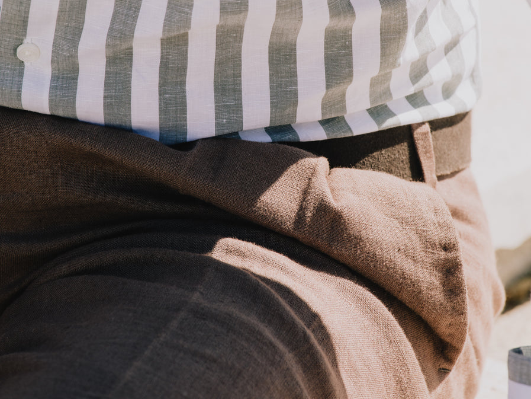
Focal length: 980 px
1. Can you estimate how wide the belt loop near (425, 152) actually is in centimeters?
1.0 centimetres
2. For my lab report, what is the width of the brown suede belt near (401, 148) in centimeters?
3.2 centimetres
3. Checking: how far is the belt loop near (425, 152) from my camera right now in centimeters?
61.0 centimetres
